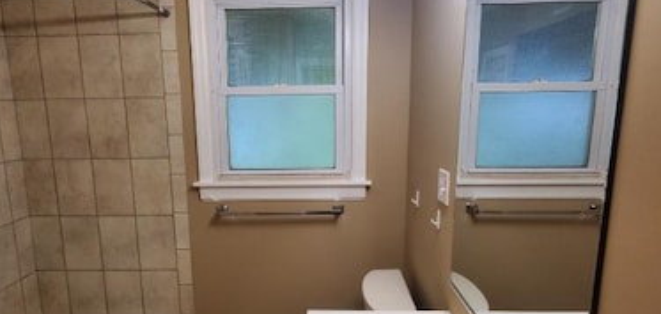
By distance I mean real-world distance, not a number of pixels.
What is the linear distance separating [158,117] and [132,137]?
17cm

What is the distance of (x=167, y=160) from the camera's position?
2.09m

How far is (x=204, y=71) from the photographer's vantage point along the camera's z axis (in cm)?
204

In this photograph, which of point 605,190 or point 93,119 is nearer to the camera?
point 605,190

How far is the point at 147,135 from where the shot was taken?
2068mm

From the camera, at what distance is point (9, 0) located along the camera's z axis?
1978mm

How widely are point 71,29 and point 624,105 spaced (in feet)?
7.28

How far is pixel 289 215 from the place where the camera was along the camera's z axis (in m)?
2.16

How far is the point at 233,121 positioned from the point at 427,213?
3.56 ft

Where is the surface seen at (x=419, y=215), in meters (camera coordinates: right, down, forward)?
(0.38, 0.27, 1.89)

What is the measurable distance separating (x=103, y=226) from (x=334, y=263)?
124 cm

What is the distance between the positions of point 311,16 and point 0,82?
1546 millimetres

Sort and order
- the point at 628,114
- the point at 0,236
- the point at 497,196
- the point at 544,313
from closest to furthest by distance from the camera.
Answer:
the point at 628,114 < the point at 544,313 < the point at 497,196 < the point at 0,236

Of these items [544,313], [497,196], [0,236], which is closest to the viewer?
[544,313]

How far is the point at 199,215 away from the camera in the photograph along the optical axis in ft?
7.02

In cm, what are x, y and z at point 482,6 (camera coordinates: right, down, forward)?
(42, -42, 127)

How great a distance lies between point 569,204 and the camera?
84 cm

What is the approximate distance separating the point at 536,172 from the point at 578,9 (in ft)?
1.11

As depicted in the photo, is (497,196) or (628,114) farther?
(497,196)

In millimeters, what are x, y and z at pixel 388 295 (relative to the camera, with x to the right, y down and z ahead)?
(255, 624, 1858)

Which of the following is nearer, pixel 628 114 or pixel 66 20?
pixel 628 114

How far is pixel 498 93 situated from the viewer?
45.7 inches

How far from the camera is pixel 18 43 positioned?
1.99 meters
